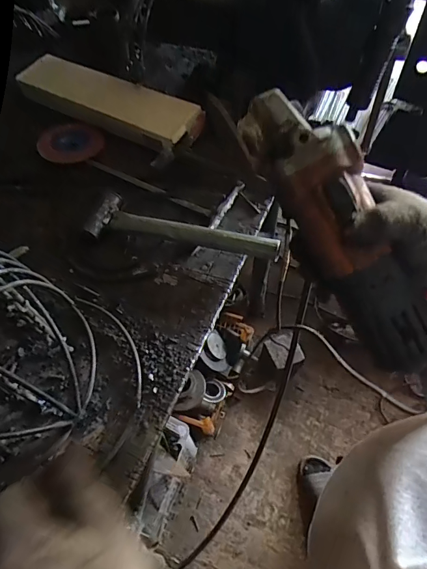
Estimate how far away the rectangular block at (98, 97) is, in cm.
61.2
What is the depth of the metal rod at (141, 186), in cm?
54.5
